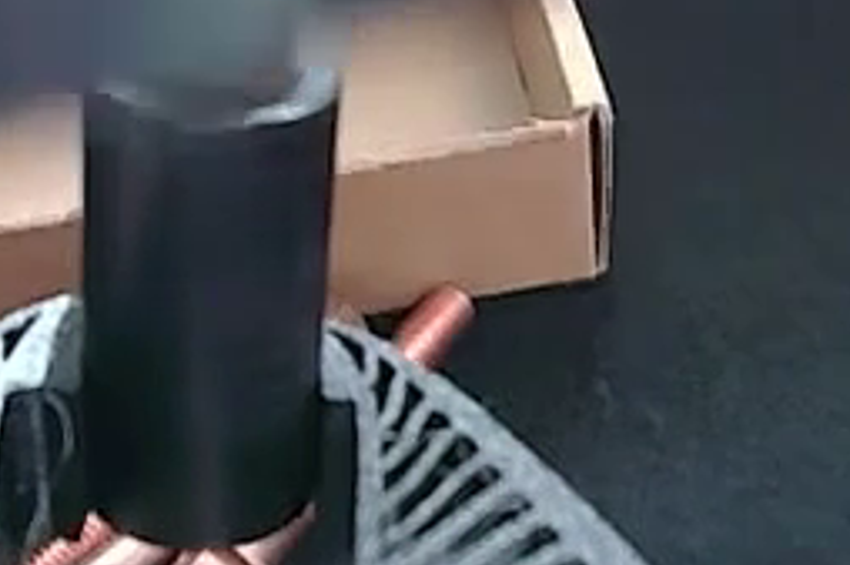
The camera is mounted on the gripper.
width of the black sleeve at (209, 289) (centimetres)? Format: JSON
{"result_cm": 1.9}
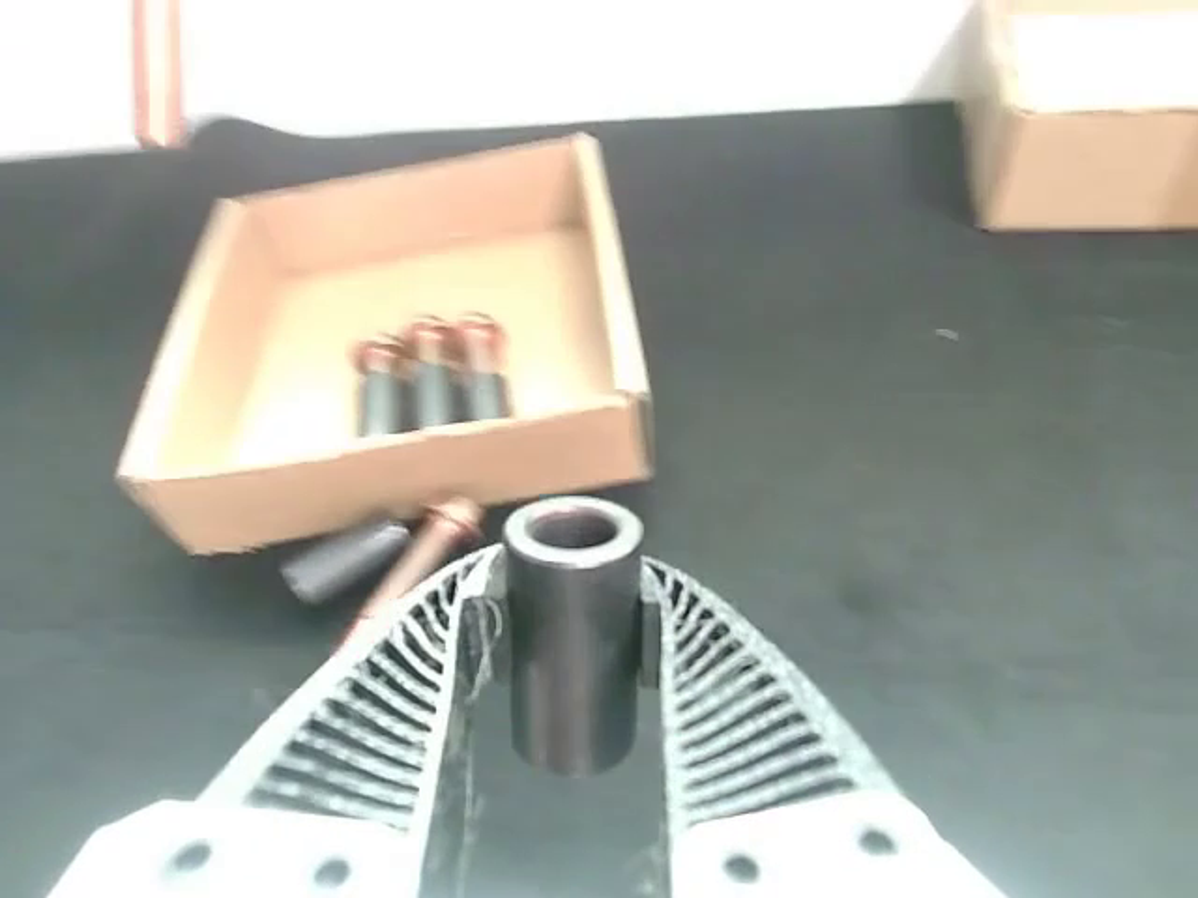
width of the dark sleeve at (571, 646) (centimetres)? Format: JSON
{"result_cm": 1.9}
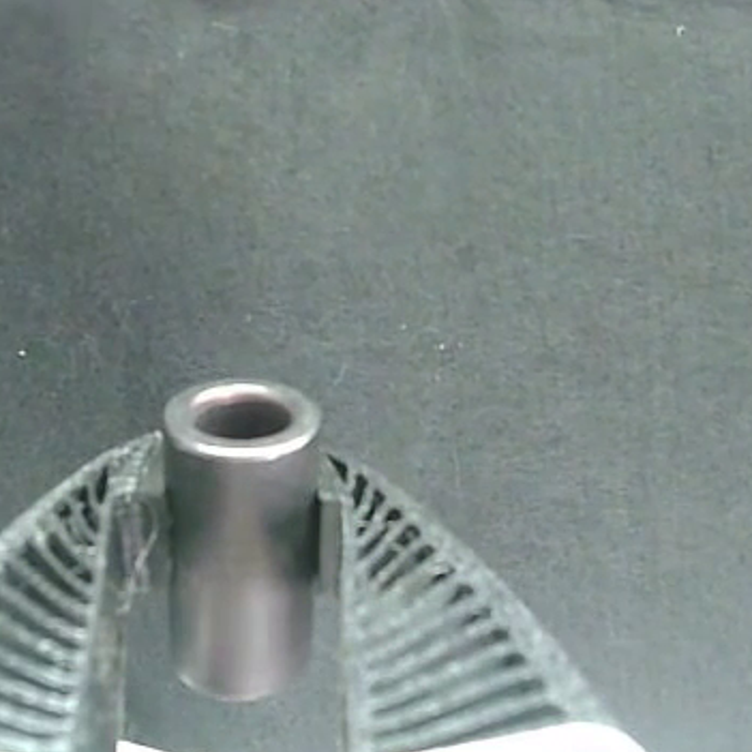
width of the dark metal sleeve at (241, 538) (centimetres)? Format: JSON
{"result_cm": 1.9}
